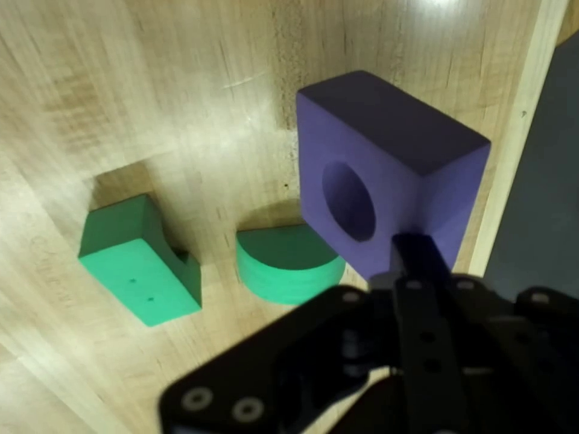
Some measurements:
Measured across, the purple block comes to 3 inches.
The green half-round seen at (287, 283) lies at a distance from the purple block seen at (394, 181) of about 6 inches.
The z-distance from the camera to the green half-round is 11 inches.
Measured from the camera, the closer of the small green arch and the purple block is the purple block.
